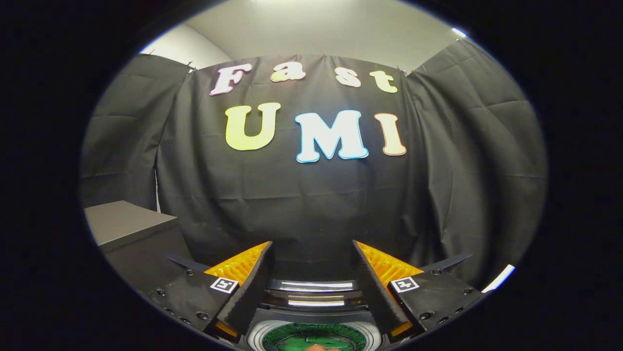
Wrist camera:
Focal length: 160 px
Input: What's the straight distance from pixel 249,190 over to pixel 195,94? Give it in metres.
Output: 0.887
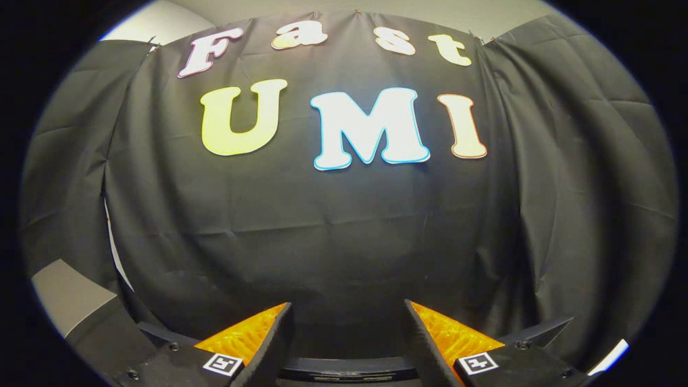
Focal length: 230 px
Input: What's the straight distance from the black cloth wall at 346,238 over to pixel 233,318? Give it in metres.
Output: 0.552
